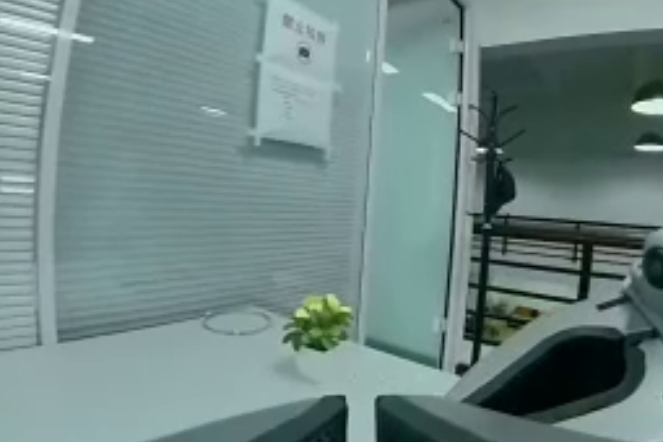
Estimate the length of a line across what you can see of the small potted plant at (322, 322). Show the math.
Physical span ≈ 12.0 cm
Opposite edges: (294, 351), (342, 303)
Span in pixels = √((342 − 294)² + (351 − 303)²) = 68 px
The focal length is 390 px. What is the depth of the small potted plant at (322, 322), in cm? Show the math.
Depth = focal length × physical span ÷ span in pixels = 390 × 12.0 ÷ 68 = 68.8 cm
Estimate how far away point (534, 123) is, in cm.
363.7
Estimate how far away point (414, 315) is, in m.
2.007
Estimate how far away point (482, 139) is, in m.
2.211
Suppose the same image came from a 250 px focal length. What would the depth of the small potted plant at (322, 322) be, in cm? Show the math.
Depth = focal length × physical span ÷ span in pixels = 250 × 12.0 ÷ 68 = 44.1 cm
